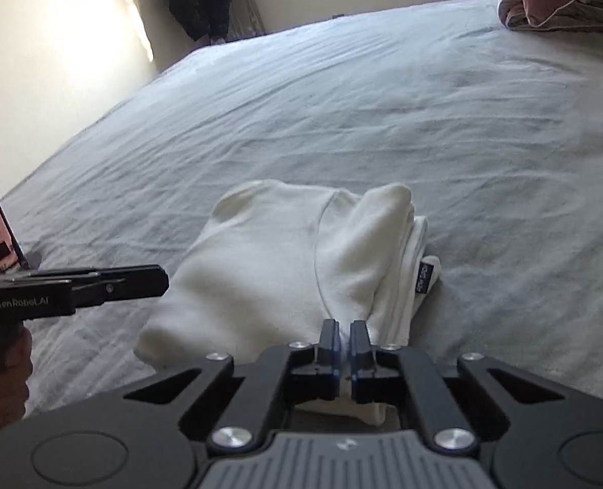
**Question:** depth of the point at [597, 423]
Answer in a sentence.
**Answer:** As far as I can tell, the point at [597, 423] is 0.048 meters from the camera.

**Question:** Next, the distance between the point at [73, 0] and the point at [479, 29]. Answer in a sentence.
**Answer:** The distance separating the point at [73, 0] and the point at [479, 29] is roughly 2.291 meters.

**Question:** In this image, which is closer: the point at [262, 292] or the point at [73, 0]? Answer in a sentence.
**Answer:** Looking at the point at [262, 292] and the point at [73, 0], what sits nearer the lens is the point at [262, 292].

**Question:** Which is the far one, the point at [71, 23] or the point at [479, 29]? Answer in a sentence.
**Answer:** Of the pair the point at [71, 23] and the point at [479, 29], the one farther out is the point at [71, 23].

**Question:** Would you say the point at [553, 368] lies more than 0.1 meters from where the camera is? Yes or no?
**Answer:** Yes.

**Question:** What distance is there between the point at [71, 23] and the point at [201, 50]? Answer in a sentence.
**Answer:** A straight line from the point at [71, 23] to the point at [201, 50] would be 0.926 meters long.

